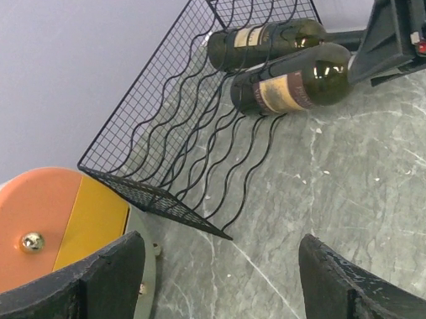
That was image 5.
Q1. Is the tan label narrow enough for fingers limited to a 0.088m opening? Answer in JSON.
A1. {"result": true}

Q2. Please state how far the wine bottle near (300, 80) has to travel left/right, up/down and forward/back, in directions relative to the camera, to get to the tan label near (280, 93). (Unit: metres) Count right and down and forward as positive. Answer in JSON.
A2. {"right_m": -0.021, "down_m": 0.007, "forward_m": 0.032}

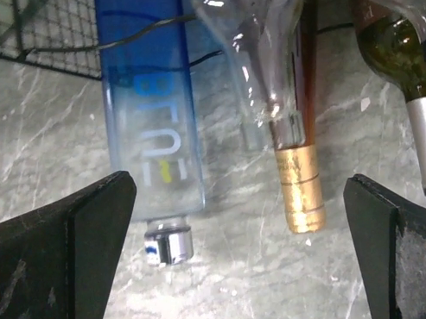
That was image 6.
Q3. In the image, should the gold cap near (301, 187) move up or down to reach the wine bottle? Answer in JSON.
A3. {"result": "up"}

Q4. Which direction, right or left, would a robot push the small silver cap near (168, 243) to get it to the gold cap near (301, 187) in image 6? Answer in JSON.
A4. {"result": "right"}

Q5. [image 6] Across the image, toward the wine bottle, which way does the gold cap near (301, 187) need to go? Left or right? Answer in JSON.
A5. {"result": "right"}

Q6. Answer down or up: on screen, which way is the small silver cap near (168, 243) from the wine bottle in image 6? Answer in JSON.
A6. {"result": "down"}

